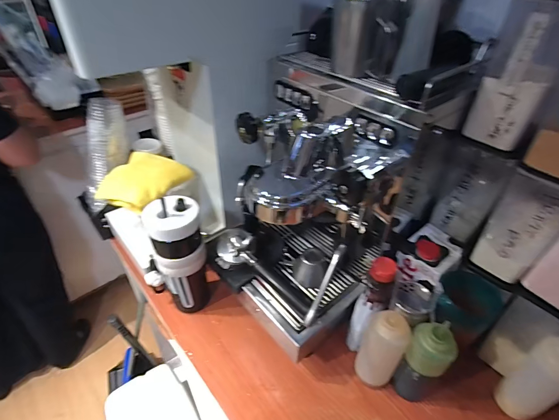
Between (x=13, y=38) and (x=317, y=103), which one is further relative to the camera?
(x=13, y=38)

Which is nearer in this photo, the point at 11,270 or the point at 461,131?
the point at 461,131

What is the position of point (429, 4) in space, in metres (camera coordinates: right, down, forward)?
(0.173, -0.237, 0.369)

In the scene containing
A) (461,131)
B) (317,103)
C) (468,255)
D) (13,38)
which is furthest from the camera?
(13,38)

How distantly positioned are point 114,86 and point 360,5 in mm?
1264

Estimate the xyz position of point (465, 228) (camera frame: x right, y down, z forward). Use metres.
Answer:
(0.304, 0.030, 0.521)

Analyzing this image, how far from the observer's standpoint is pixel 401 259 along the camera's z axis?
53.5cm

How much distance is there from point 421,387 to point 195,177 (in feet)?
1.93

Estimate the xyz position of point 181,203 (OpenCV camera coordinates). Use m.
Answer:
(-0.158, -0.010, 0.515)

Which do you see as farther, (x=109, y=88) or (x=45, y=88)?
(x=109, y=88)

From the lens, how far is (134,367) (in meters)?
1.22

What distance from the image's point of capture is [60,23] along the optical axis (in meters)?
0.37

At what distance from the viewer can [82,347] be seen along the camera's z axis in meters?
1.53

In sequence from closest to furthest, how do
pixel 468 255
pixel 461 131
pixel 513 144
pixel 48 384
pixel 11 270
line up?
pixel 513 144
pixel 461 131
pixel 468 255
pixel 11 270
pixel 48 384

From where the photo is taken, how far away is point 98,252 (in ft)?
5.42

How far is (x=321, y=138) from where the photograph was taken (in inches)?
18.38

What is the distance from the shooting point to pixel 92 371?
1.40m

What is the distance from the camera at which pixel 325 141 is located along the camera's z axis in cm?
46.8

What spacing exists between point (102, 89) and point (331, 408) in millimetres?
1413

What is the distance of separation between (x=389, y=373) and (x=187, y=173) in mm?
509

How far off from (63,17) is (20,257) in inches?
41.55

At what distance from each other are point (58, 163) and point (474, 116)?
1.56 meters

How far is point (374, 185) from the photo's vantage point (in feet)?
1.43
